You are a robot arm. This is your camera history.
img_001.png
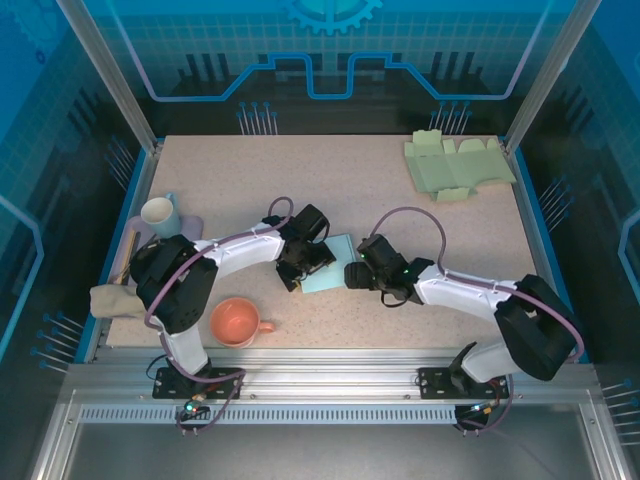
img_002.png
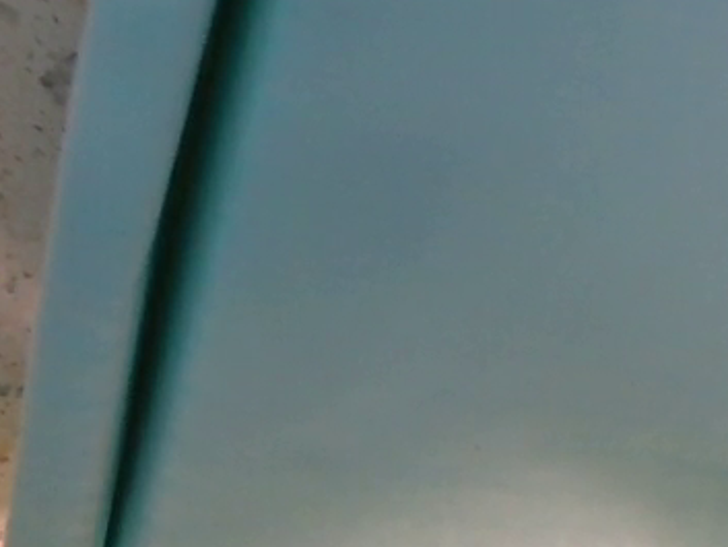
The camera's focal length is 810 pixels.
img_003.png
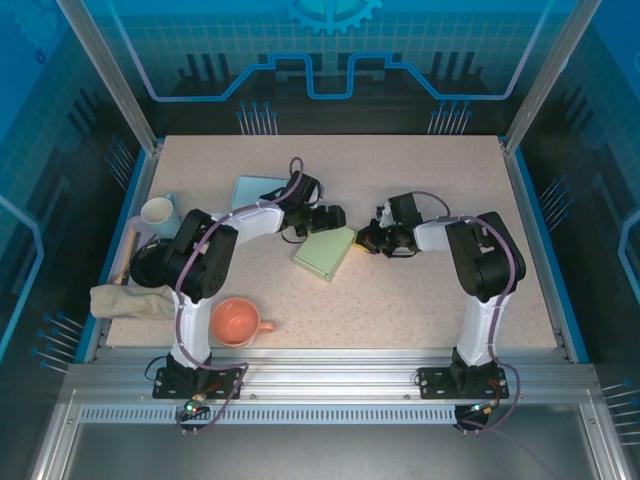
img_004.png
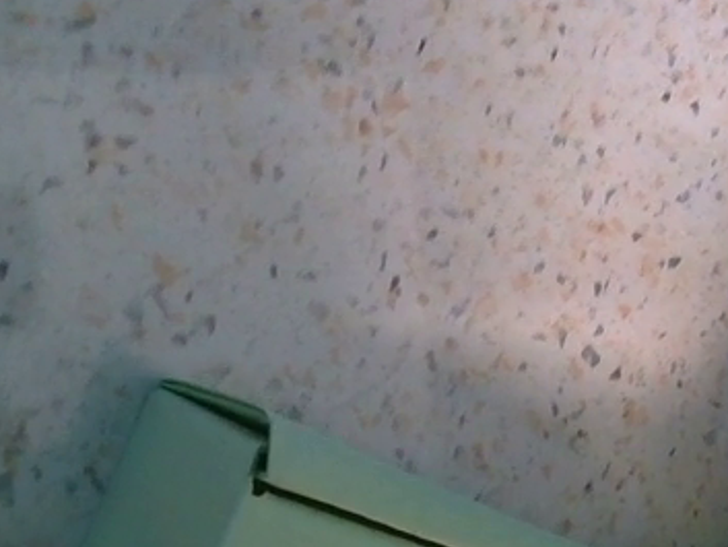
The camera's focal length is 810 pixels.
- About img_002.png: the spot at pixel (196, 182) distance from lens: 7 centimetres
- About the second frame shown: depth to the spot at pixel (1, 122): 9 centimetres
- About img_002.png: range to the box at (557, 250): 8 centimetres
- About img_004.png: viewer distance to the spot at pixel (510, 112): 14 centimetres
